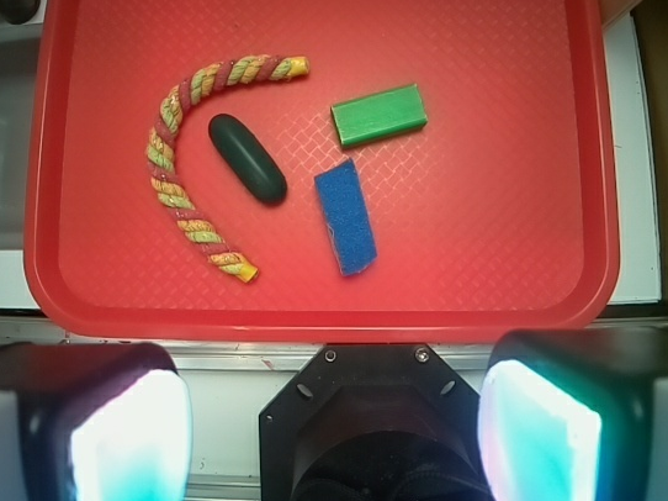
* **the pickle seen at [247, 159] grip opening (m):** 0.025
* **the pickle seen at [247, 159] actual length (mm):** 73
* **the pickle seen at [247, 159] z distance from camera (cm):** 26.9
